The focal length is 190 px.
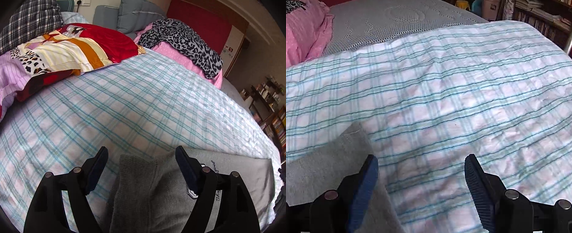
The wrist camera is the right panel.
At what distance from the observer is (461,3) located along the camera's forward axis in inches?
102.30

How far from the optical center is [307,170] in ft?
0.57

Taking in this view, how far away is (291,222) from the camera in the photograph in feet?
0.17

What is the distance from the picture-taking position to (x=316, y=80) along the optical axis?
0.27 metres

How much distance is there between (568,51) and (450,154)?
547 mm

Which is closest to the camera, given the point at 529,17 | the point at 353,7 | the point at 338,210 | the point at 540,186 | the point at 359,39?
the point at 338,210

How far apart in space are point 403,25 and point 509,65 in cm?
88.7

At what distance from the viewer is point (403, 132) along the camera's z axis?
21.7cm

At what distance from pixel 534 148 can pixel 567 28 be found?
1.81 meters

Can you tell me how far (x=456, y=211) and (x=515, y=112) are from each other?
15.0cm

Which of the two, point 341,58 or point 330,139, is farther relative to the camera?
point 341,58

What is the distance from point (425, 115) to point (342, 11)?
1729 mm

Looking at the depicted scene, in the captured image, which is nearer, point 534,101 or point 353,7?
point 534,101

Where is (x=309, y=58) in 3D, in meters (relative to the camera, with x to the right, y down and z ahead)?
(-0.581, -0.281, 0.747)

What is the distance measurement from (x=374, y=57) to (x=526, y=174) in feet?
0.94

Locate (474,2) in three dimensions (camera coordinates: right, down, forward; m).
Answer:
(0.726, -1.742, 2.467)

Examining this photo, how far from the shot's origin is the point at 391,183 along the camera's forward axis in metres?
0.18

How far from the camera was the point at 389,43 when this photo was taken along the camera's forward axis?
1.081 ft

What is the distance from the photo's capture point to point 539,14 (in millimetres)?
1496

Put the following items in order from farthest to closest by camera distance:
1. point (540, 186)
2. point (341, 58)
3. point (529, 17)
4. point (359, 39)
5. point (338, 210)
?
point (529, 17)
point (359, 39)
point (341, 58)
point (540, 186)
point (338, 210)

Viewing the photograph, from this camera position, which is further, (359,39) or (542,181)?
(359,39)

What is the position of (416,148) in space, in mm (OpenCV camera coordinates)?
(-14, 35, 205)

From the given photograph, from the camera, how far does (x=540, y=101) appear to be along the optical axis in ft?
0.79
